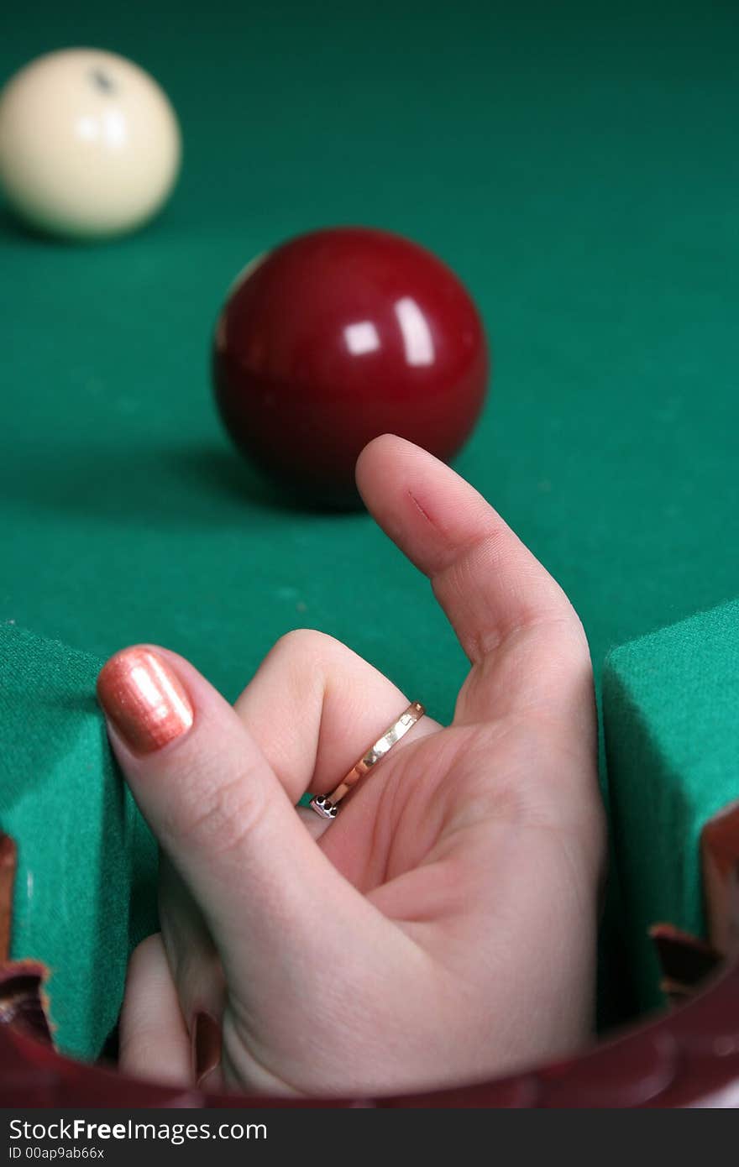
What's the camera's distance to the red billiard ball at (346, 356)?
Around 50.9 centimetres.

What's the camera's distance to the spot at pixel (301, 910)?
Around 27.8 centimetres.

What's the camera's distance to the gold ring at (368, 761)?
Around 34.1 centimetres.

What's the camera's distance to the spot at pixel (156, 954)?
Around 32.7 centimetres.

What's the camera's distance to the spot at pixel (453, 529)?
Around 33.8 centimetres.

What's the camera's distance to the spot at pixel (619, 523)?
Around 53.5 centimetres.

